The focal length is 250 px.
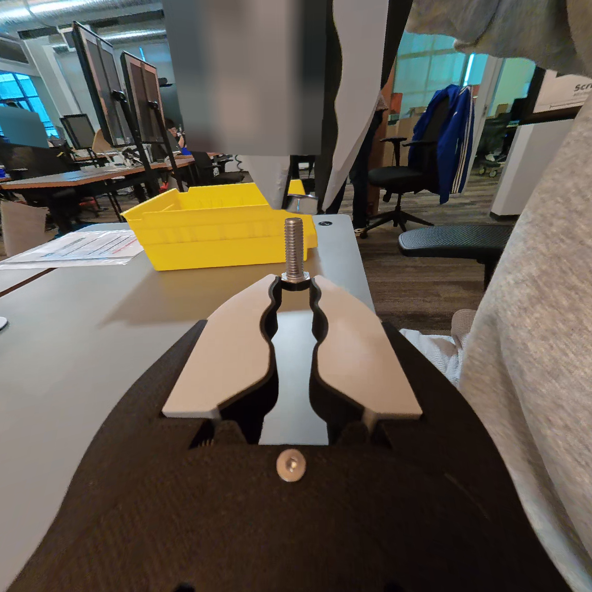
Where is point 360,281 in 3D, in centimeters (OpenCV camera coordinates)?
(9.6, -2.2, 36.8)

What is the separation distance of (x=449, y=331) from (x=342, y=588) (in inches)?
61.18

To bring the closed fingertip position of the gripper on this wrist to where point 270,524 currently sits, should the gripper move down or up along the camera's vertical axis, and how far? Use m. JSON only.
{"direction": "down", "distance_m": 0.048}

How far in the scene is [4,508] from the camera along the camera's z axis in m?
0.160

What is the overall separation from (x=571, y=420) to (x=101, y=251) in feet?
2.389

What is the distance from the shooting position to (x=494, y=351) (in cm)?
18.0

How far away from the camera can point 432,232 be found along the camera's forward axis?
402mm

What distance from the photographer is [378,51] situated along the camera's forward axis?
0.105 m

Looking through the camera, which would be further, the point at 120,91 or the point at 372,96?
the point at 120,91

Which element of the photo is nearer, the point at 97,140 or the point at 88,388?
the point at 88,388

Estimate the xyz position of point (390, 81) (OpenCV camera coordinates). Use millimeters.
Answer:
(832, -1888, 2187)

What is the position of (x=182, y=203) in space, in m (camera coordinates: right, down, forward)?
(-0.254, -0.208, 0.556)

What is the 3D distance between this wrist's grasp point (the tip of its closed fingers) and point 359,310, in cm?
5.4

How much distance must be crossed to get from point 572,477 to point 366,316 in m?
0.150

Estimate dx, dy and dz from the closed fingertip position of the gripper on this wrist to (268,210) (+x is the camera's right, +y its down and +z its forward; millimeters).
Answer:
(-39, -117, 223)

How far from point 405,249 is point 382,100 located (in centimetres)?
247.6

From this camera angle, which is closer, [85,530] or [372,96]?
[85,530]

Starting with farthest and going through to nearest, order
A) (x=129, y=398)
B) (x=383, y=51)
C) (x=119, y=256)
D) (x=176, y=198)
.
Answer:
(x=176, y=198), (x=119, y=256), (x=383, y=51), (x=129, y=398)

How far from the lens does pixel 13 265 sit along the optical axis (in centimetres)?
51.3

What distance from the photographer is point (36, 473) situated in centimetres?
17.7

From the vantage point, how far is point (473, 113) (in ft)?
5.977

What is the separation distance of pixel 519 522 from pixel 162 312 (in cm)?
36.5

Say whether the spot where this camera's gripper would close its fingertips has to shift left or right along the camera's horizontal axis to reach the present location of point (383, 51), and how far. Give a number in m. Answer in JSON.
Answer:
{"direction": "right", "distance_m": 0.039}

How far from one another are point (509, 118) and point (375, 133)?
353.4 cm

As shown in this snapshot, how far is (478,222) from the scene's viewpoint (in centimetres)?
268.0

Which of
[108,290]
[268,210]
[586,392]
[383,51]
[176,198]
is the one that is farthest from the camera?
[176,198]

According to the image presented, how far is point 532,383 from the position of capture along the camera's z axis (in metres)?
0.151
